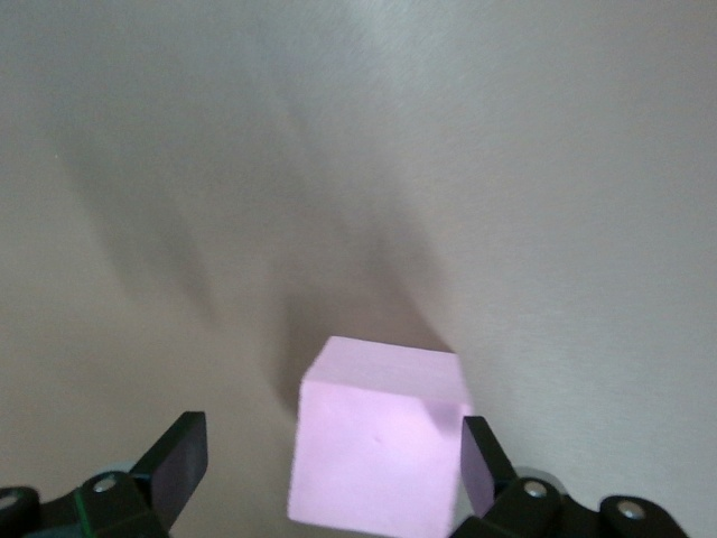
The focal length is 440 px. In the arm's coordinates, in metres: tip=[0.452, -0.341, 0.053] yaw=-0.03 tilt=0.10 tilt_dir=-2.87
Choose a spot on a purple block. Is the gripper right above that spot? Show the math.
Purple block: at (384, 408)
Spot straight below the gripper: (335, 434)
Offset right in the image ~ 0.020 m
Offset up in the image ~ 0.011 m
Image right, in the arm's axes = (cos(yaw), sin(yaw)) = (cos(-0.03), sin(-0.03)) = (1.000, -0.030)
Image up, in the arm's axes = (-sin(yaw), cos(yaw)) = (0.030, 1.000)
Move = offset right * image right + offset up * image up = 0.020 * (1.000, -0.030) + 0.011 * (0.030, 1.000) = (0.020, 0.010) m
Goal = tip + move = (0.452, -0.341) + (0.020, 0.010) = (0.472, -0.331) m
Length of the move = sqrt(0.020**2 + 0.010**2) = 0.022 m
Lined up (within 0.02 m)? 0.022 >= 0.02, so no
